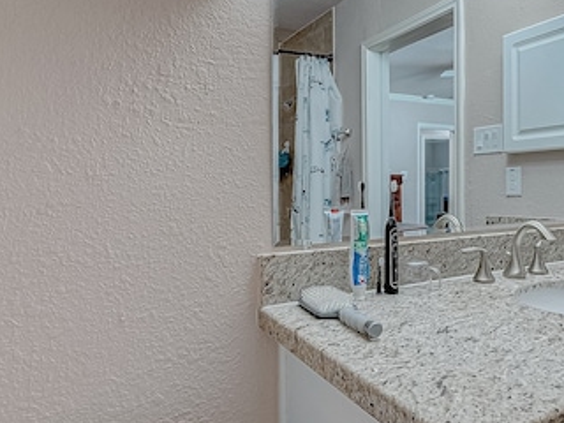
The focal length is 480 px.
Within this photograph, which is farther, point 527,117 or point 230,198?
point 527,117

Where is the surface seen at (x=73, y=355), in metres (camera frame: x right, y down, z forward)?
(-0.34, 0.24, 0.87)

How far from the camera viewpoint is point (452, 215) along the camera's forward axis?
1181 millimetres

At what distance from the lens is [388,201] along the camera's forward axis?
3.60 ft

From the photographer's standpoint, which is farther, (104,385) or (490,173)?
(490,173)

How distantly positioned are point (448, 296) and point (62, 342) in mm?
711

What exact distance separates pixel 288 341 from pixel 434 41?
2.69 feet

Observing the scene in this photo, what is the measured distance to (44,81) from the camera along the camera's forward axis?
0.84 m

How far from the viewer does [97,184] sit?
872mm

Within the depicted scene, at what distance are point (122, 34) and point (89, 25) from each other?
0.05m

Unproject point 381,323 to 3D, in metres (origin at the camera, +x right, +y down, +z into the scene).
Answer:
(0.17, 0.19, 0.80)

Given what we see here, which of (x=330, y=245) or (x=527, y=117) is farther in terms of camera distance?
(x=527, y=117)

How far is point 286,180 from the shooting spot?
998mm

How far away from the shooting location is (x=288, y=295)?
3.22 ft

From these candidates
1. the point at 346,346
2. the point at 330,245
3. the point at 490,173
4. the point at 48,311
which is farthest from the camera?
the point at 490,173

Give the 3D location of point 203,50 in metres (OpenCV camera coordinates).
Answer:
(-0.14, -0.30, 0.92)

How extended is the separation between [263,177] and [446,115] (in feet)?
1.74

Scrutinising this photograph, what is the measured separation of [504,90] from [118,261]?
3.47 ft

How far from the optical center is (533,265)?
3.78ft

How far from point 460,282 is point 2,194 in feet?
2.98

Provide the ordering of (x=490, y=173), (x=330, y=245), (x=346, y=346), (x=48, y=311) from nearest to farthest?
(x=346, y=346)
(x=48, y=311)
(x=330, y=245)
(x=490, y=173)

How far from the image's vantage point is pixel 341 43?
1.05 metres

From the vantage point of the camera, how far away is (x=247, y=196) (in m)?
0.97
